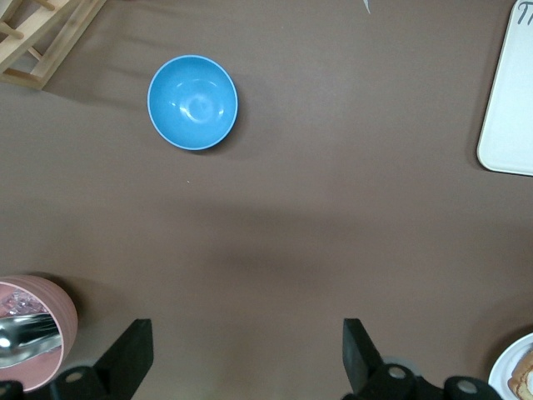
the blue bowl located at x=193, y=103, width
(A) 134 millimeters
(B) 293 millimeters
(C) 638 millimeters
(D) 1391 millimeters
A
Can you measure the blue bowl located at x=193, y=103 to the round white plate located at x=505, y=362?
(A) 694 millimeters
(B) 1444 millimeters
A
